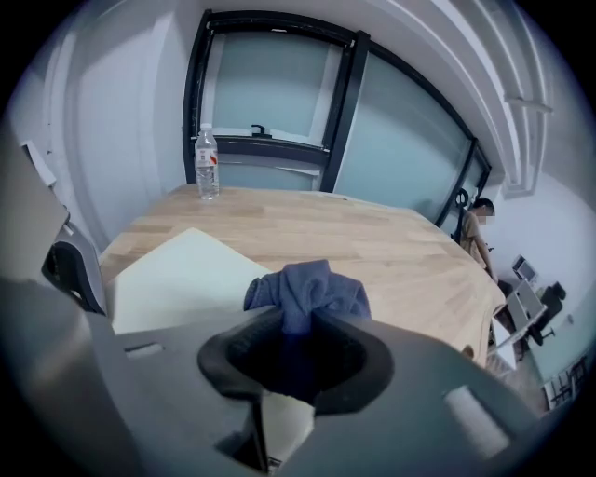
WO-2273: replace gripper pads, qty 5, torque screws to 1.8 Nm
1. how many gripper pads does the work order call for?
It calls for 5 gripper pads.
2. What's the spatial distance between the cloth at (x=307, y=293) and pixel (x=318, y=192) in mm? Number only.
610
3. Camera-wise, pixel (x=341, y=224) or the cloth at (x=307, y=293), which is closer?
cloth at (x=307, y=293)
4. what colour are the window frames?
Black
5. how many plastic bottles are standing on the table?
There is one bottle on the table.
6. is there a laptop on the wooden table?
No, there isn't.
